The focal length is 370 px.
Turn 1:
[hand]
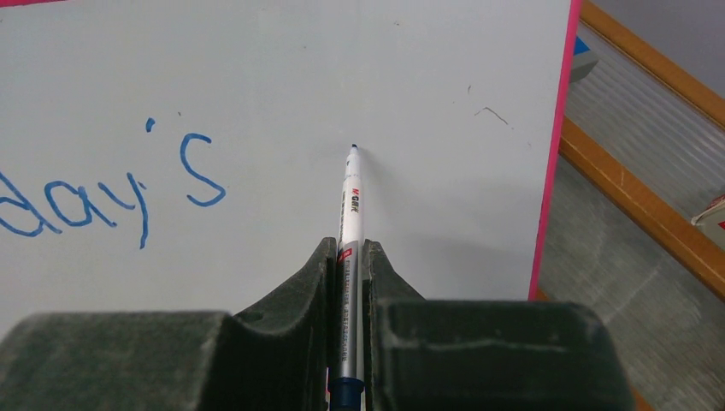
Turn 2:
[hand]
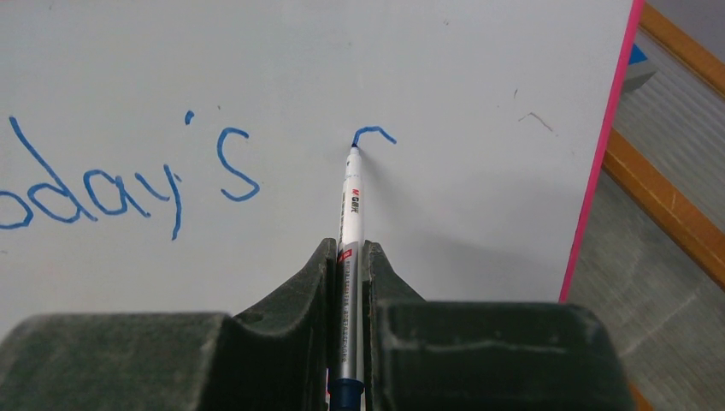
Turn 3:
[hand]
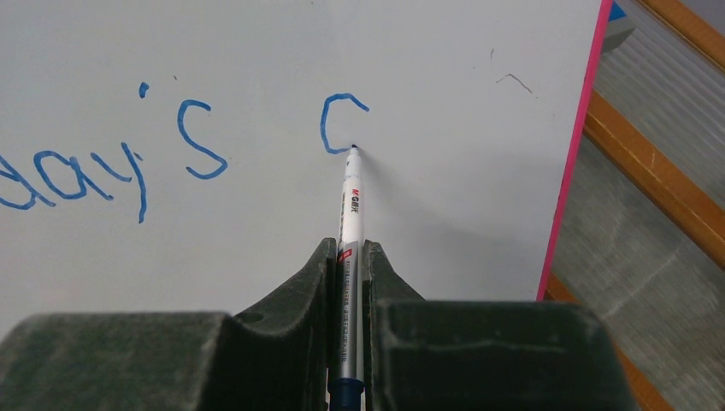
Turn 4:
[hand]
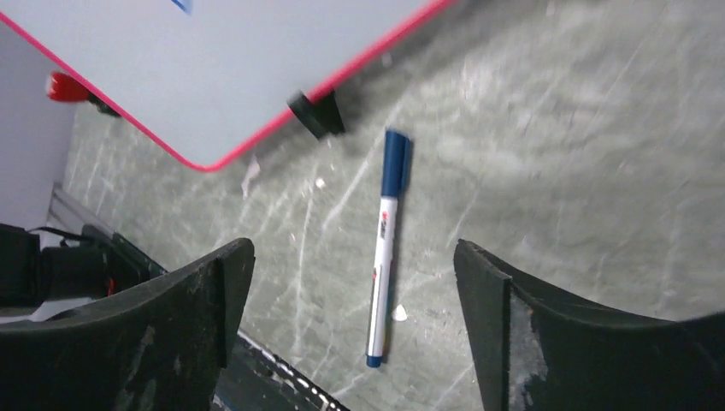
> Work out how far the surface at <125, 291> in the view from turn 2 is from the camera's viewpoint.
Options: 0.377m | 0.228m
0.228m
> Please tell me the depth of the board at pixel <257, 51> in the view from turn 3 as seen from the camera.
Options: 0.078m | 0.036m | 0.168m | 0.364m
0.168m
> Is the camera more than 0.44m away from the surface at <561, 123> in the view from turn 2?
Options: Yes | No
No
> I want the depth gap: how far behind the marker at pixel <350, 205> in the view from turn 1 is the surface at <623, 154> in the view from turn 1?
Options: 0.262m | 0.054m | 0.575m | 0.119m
0.119m
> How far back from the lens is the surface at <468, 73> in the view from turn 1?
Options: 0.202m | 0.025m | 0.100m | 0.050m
0.202m
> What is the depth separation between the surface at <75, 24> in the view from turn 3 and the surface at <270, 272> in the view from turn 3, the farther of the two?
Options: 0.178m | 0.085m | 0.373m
0.085m
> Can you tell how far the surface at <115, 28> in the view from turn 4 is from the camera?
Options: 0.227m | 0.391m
0.227m
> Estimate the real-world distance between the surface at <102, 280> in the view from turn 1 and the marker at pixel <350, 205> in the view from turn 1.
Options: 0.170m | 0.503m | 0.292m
0.170m
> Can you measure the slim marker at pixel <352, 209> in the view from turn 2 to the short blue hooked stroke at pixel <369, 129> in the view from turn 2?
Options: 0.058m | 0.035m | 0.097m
0.058m
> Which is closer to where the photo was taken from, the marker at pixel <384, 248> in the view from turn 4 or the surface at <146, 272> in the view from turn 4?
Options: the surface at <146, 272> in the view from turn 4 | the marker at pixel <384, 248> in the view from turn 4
the marker at pixel <384, 248> in the view from turn 4
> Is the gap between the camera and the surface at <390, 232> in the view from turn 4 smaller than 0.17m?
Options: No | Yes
No
